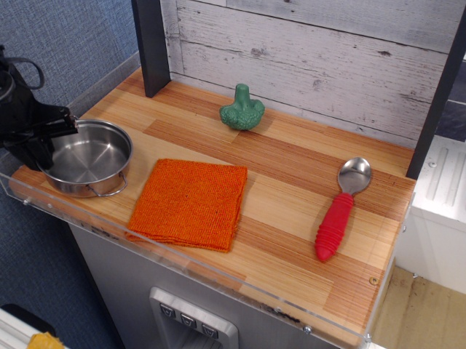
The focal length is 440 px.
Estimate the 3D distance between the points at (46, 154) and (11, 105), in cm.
7.1
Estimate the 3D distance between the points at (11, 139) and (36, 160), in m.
0.045
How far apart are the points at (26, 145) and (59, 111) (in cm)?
6.4
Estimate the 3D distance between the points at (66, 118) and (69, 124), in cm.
0.9
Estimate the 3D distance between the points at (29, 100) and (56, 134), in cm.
4.1
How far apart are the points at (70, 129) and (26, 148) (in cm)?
5.5
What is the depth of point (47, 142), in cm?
44.6
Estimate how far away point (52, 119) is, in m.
0.423
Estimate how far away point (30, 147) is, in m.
0.462
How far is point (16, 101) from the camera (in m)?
0.404
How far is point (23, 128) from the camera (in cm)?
42.0
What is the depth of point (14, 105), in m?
0.398
